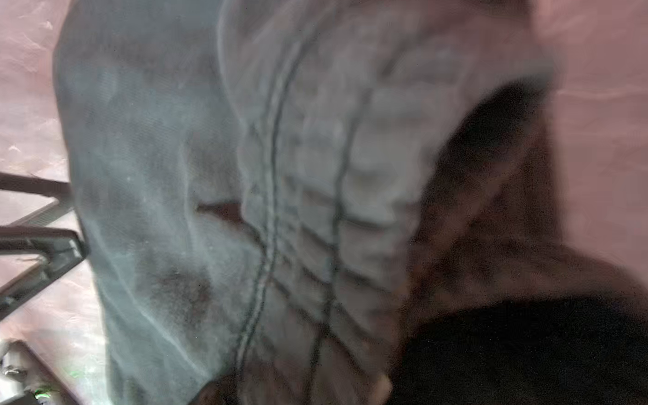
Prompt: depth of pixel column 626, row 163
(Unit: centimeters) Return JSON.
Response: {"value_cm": 10.5}

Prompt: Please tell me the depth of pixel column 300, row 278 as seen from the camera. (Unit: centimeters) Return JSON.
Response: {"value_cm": 8.6}

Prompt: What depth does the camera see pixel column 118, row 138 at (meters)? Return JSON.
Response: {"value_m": 0.127}

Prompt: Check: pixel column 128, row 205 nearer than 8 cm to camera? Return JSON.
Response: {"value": false}

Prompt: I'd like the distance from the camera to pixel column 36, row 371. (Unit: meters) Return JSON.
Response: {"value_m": 0.359}

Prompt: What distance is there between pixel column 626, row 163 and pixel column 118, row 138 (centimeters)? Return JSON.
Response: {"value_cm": 18.6}

